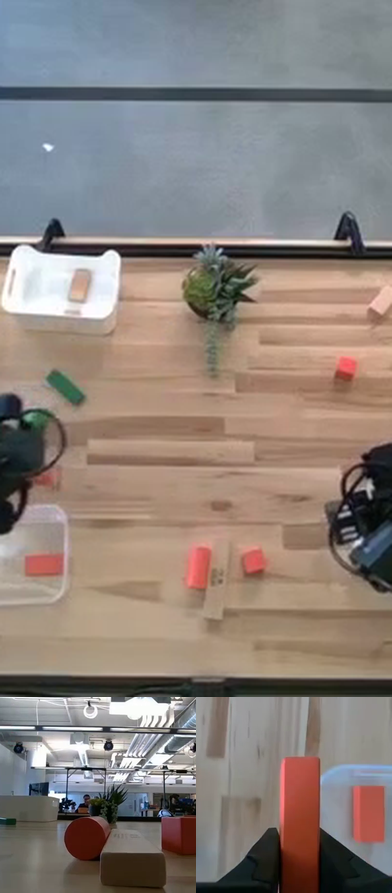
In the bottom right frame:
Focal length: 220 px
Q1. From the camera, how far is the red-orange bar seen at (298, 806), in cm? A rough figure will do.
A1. 8

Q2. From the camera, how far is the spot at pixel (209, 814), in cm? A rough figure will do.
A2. 23

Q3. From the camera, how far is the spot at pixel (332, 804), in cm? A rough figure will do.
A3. 26

